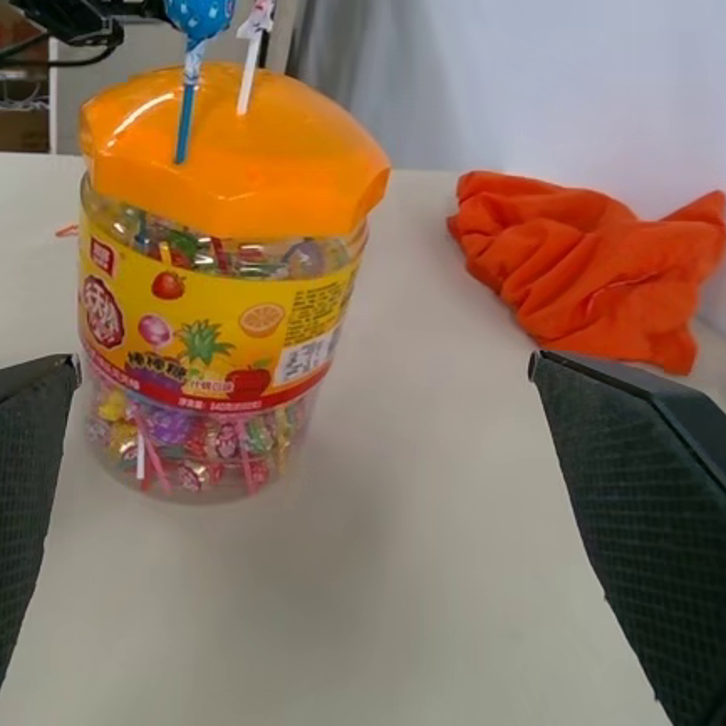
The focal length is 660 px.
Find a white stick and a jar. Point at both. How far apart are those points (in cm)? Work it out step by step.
White stick: pixel (257, 39), depth ≈ 26.2 cm
Jar: pixel (218, 257), depth ≈ 28.8 cm
Difference in the image plane ≈ 8.6 cm
Depth difference = 28.8 - 26.2 = 2.6 cm
Straight-line distance = sqrt(difference in the image plane^2 + depth difference^2) = sqrt(8.6^2 + 2.6^2) = 9.0 cm
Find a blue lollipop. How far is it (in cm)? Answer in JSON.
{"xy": [200, 0], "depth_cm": 23.0}
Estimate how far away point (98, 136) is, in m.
0.284
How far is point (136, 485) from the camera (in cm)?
38.0
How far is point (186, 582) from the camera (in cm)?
33.8
